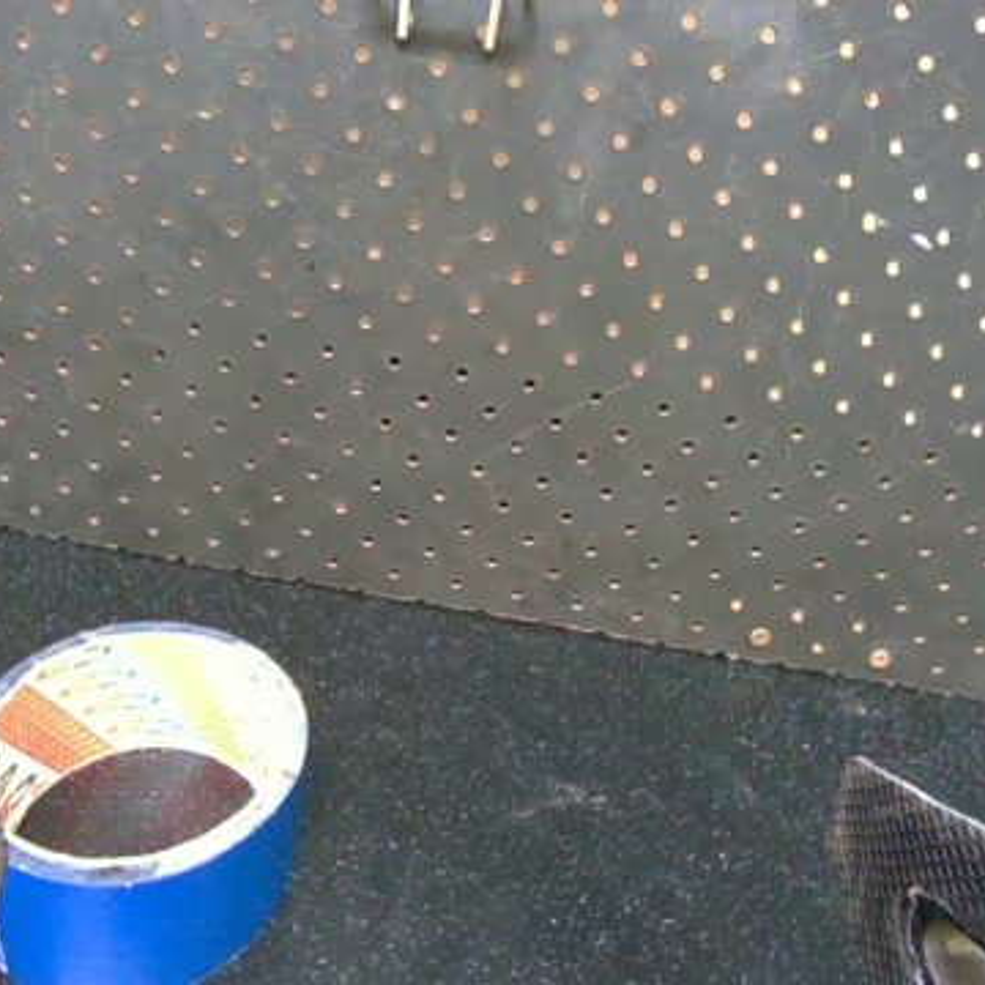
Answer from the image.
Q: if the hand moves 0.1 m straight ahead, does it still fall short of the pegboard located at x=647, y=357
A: Yes
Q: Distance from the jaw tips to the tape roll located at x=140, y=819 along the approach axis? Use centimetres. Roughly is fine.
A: 12 cm from the fingertips.
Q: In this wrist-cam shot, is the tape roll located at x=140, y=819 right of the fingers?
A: No
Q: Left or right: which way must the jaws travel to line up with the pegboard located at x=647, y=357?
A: It's right for the pegboard located at x=647, y=357.
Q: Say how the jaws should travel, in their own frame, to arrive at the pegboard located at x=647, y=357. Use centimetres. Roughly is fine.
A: The gripper should go 8 cm to the right, 3 cm down and 24 cm forward.
